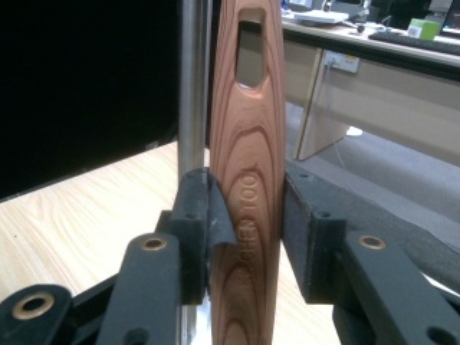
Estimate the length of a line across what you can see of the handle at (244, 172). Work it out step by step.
Physical size ≈ 2.1 cm
Opposite edges: (213, 172), (283, 172)
Apparent size = 283 - 213 = 70 px
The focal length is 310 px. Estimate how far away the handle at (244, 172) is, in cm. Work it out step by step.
Depth = focal length * physical size / apparent size = 310 * 2.1 / 70 = 9.3 cm
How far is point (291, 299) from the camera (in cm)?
39.8
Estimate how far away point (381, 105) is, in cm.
159.1
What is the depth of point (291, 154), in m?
2.106
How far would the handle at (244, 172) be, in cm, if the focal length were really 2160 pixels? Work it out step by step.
Depth = focal length * physical size / apparent size = 2160 * 2.1 / 70 = 64.8 cm
